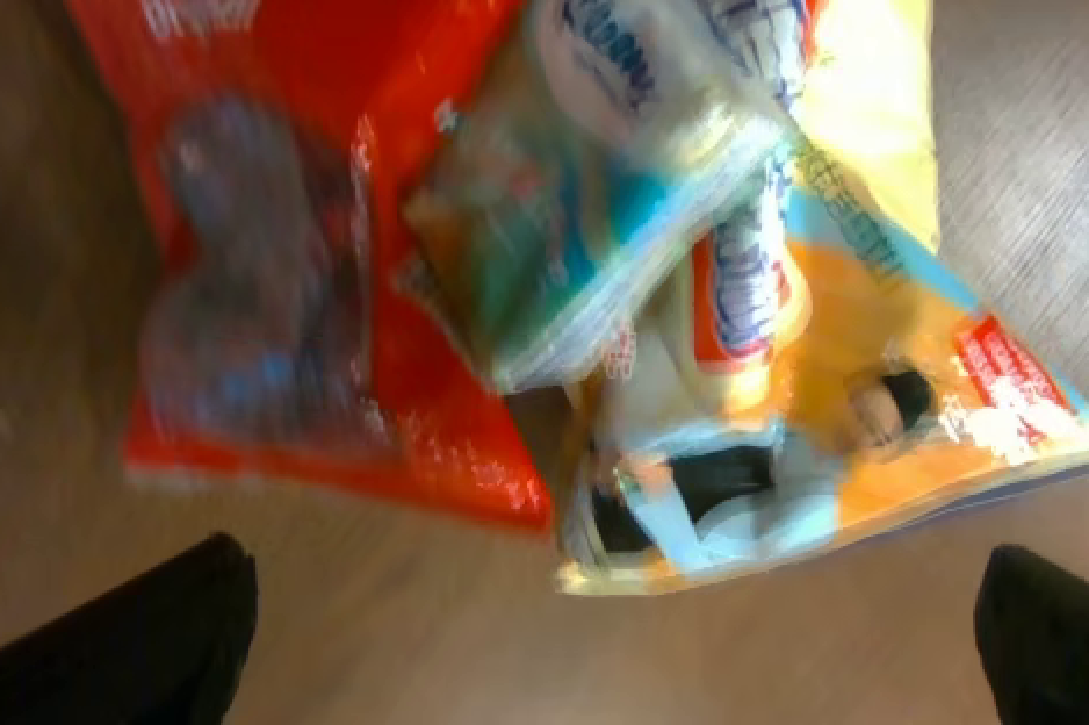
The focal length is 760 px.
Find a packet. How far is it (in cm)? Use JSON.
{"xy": [616, 142], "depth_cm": 11.3}
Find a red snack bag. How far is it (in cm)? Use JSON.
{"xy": [291, 36], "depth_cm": 11.7}
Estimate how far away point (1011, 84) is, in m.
0.19
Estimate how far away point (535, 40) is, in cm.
12.0
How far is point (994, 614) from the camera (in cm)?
9.1
